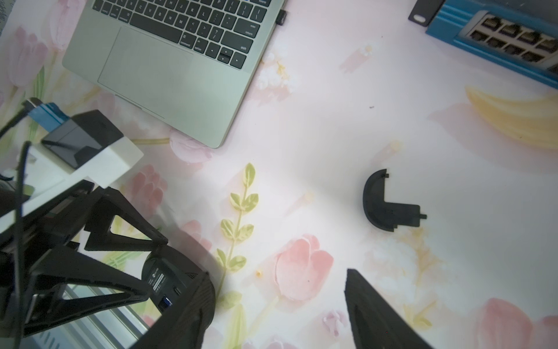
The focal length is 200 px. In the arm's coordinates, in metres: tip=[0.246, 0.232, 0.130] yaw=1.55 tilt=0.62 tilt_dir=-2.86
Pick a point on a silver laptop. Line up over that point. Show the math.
Silver laptop: at (173, 55)
Going straight down, the gripper lands at: (300, 235)
Offset right in the picture ≈ -0.164 m
Offset up in the picture ≈ 0.212 m
Picture right, in the arm's axes = (cos(yaw), sin(yaw)) = (cos(1.55), sin(1.55)) = (0.021, 1.000)
Picture up, in the arm's axes = (-sin(yaw), cos(yaw)) = (-1.000, 0.021)
Move = offset right × picture right + offset up × picture up = -0.164 × (0.021, 1.000) + 0.212 × (-1.000, 0.021) = (-0.215, -0.160) m
Target = tip + move = (0.246, 0.232) + (-0.215, -0.160) = (0.031, 0.072) m
Length of the move = √((-0.215)² + (-0.160)²) = 0.268 m
Already lined up (within 0.02 m)? 0.268 ≥ 0.02, so no
